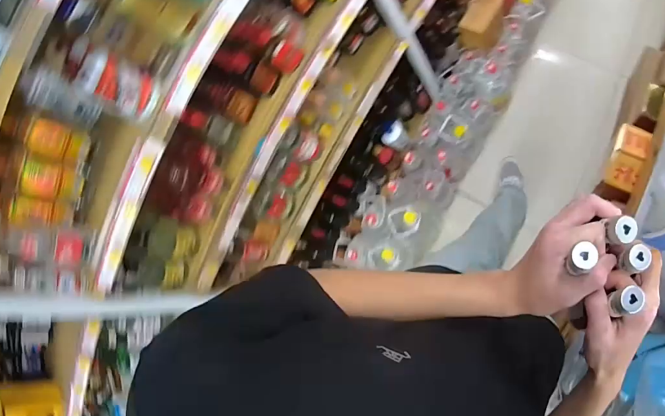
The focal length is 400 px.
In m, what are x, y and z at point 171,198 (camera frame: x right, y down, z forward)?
(-0.369, -0.016, 0.858)

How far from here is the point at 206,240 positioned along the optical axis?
36.59 inches

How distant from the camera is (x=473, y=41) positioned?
1404 mm

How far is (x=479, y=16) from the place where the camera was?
4.384 feet

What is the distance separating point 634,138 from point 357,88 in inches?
33.42

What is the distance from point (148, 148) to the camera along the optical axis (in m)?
0.65

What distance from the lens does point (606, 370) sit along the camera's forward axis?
1.041 feet

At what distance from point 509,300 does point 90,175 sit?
2.540ft

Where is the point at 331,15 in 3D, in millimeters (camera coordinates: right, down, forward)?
(-15, -455, 877)

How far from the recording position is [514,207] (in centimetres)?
128.4

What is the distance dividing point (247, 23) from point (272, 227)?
570 mm

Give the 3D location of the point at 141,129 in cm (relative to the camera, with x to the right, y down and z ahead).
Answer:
(-34.0, -12.9, 63.4)

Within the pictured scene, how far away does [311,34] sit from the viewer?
88.7 centimetres

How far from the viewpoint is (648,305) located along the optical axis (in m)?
0.29

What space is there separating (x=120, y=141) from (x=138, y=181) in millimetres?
83

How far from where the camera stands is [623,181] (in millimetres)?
844
